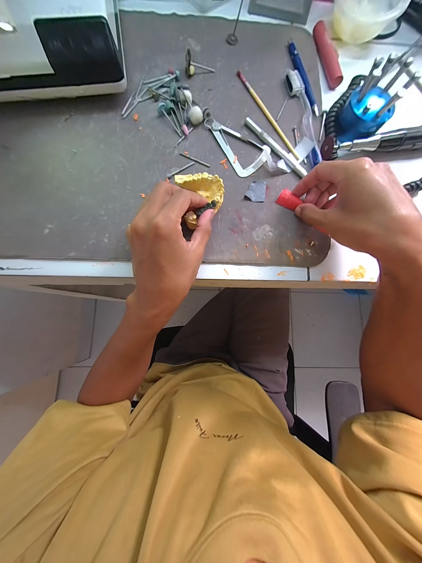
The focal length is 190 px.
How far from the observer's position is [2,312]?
0.539 meters

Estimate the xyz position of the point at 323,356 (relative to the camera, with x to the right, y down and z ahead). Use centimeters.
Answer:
(58.8, 39.1, 96.8)

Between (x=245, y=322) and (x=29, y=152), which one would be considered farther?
(x=245, y=322)

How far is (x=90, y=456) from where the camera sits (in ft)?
0.629

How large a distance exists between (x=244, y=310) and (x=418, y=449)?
0.311 meters

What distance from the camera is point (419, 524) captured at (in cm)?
16.3

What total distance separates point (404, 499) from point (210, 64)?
57.4 cm

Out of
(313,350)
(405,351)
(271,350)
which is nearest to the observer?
(405,351)

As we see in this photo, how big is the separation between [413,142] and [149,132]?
1.186 feet

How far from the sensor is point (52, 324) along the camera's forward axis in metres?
0.714

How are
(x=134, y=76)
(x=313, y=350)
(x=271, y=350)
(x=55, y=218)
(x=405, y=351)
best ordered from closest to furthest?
(x=405, y=351), (x=55, y=218), (x=134, y=76), (x=271, y=350), (x=313, y=350)

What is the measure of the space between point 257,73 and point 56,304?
0.902 meters

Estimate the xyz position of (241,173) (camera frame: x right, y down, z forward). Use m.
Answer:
(0.041, -0.146, 0.252)

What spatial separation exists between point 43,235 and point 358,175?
0.347 m

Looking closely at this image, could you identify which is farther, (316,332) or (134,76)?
(316,332)

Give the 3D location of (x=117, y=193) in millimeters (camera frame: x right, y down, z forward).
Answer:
(-121, -114, 240)

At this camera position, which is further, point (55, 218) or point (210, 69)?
point (210, 69)

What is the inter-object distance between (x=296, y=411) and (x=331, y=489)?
2.821ft

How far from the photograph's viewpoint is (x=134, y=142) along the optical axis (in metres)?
0.252

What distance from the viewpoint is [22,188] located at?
0.232 meters

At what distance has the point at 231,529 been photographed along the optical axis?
5.41 inches

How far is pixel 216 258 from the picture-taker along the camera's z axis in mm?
234

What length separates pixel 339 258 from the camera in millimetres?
243
